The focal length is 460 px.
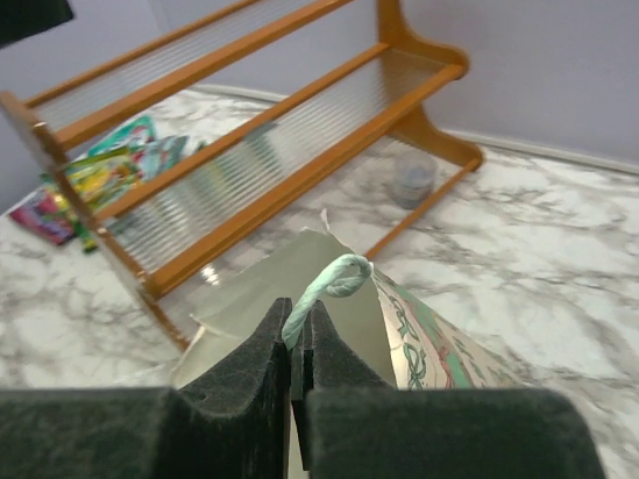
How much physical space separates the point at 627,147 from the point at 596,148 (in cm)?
4.0

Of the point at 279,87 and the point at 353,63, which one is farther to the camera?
the point at 279,87

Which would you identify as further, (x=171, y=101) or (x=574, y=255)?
(x=171, y=101)

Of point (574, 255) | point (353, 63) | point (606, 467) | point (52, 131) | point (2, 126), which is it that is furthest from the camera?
point (2, 126)

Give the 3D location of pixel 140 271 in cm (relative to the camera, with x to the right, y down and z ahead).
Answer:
(-15.7, 2.8, 39.9)

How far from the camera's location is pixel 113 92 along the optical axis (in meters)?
0.38

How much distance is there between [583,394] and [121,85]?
51.7 cm

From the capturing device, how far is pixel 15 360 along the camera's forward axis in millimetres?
560

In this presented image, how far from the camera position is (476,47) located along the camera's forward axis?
26.33 inches

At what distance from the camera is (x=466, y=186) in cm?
67.2

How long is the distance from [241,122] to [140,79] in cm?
49.3

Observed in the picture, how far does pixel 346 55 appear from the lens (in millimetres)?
790

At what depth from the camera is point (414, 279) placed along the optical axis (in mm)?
569

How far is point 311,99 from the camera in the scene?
0.60 meters

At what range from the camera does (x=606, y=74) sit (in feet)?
2.00

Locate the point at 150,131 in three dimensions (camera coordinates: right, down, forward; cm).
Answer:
(-30.5, -19.4, 82.8)

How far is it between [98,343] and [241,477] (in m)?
0.58
